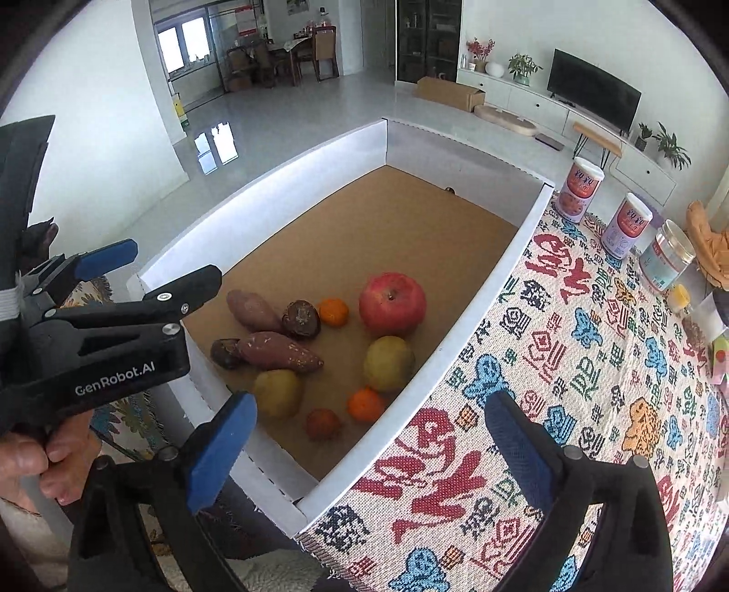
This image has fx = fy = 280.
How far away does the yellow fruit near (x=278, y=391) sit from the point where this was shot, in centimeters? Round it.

Roughly 23 centimeters from the viewpoint.

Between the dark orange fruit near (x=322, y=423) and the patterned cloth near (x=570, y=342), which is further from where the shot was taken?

My answer is the patterned cloth.

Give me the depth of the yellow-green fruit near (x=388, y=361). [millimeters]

Depth: 242 millimeters.

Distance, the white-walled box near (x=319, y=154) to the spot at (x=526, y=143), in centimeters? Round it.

It comes to 230 centimeters.

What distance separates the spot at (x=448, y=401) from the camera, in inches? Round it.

Its depth is about 11 inches.

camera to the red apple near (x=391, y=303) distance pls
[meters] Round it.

It's 0.26 meters away.

